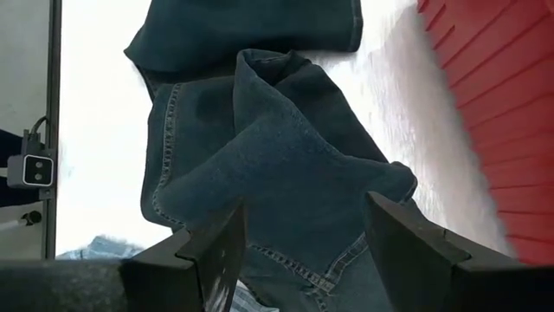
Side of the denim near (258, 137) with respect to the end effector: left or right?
Left

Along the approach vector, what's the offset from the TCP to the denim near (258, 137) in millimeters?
115 mm

